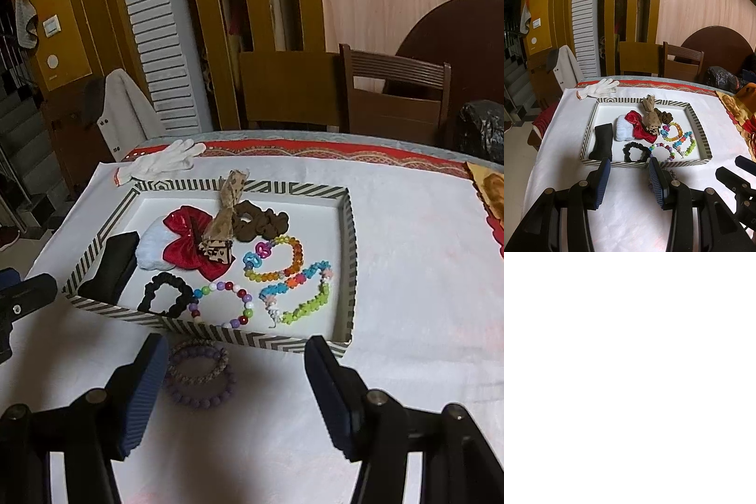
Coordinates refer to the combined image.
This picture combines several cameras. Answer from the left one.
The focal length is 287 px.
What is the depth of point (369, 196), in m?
0.396
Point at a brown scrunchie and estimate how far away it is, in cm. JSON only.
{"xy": [260, 225], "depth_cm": 35.1}
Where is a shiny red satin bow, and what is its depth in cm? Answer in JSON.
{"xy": [190, 241], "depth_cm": 33.9}
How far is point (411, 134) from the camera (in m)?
0.746
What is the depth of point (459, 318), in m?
0.247
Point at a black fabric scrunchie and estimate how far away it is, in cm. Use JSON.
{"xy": [164, 295], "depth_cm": 32.5}
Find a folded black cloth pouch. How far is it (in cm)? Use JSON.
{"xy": [109, 272], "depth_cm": 31.9}
